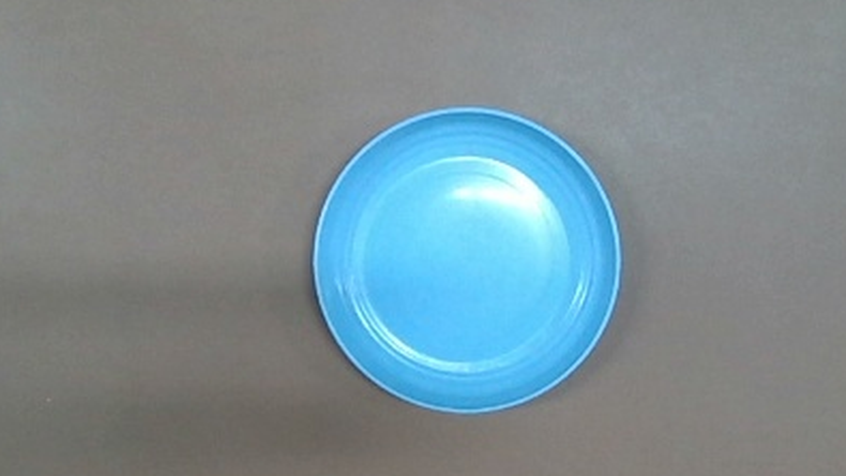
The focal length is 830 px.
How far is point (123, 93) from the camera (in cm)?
55.0
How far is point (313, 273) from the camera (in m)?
0.563
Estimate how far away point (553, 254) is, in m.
0.548
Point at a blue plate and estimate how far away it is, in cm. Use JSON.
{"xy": [467, 260], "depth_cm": 55.2}
